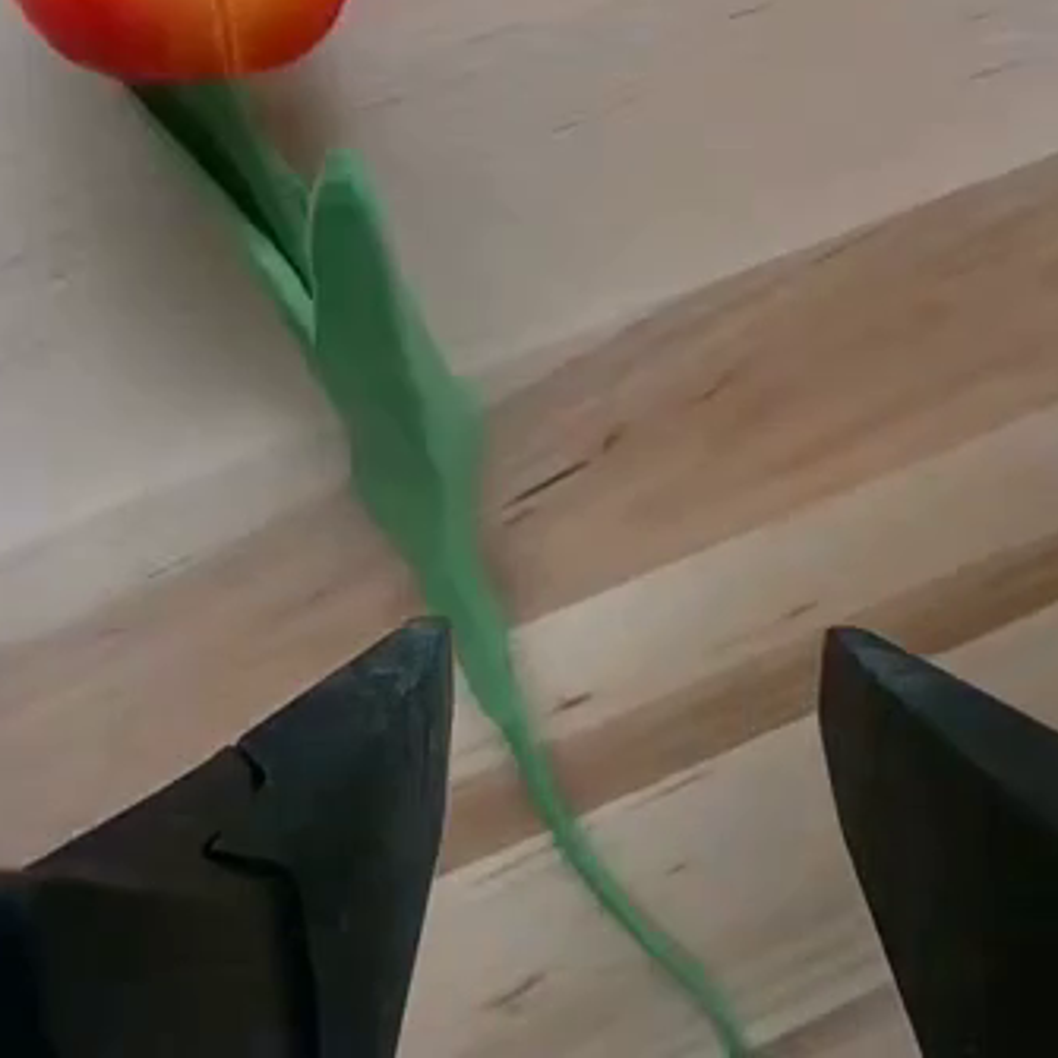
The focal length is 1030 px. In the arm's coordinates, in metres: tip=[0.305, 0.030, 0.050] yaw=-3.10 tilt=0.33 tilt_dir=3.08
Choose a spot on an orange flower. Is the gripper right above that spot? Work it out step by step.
Orange flower: at (162, 1)
Where the gripper would land: (513, 497)
Offset right in the picture: about -0.041 m
Offset up in the picture: about 0.067 m
Picture right, in the arm's axes = (cos(yaw), sin(yaw)) = (cos(-3.10), sin(-3.10)) = (-0.999, -0.042)
Picture up, in the arm's axes = (-sin(yaw), cos(yaw)) = (0.042, -0.999)
Move = offset right * picture right + offset up * picture up = -0.041 * (-0.999, -0.042) + 0.067 * (0.042, -0.999) = (0.044, -0.065) m
Goal = tip + move = (0.305, 0.030) + (0.044, -0.065) = (0.349, -0.035) m
Length of the move = sqrt(0.044^2 + (-0.065)^2) = 0.078 m
Lined up (within 0.02 m)? 0.078 >= 0.02, so no
